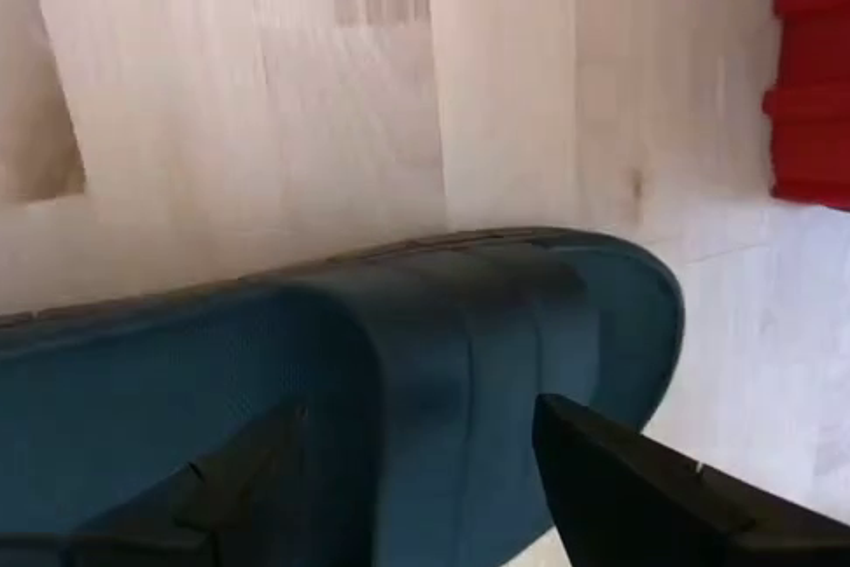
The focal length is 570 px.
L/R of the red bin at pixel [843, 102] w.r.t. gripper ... Right.
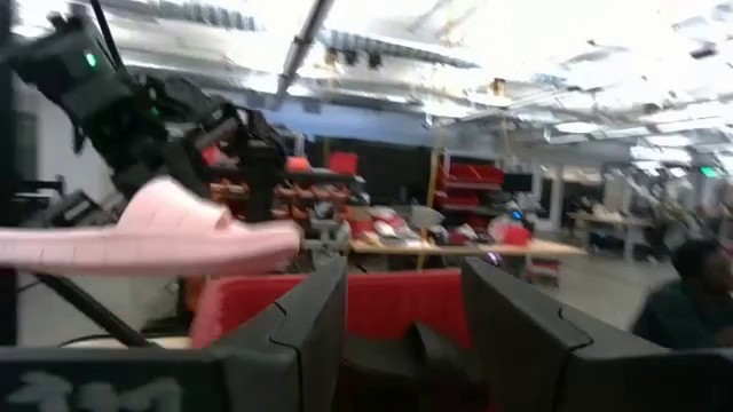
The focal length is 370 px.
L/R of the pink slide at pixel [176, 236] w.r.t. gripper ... Left.
